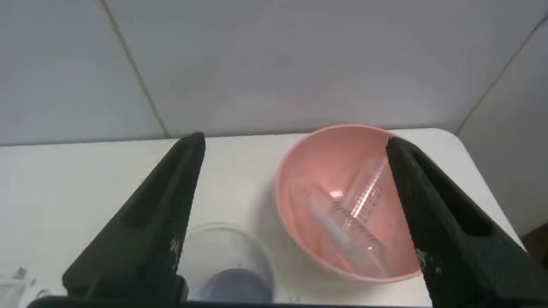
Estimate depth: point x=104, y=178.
0.338 meters
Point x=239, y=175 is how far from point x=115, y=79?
0.173 meters
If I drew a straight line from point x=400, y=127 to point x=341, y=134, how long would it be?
0.137 meters
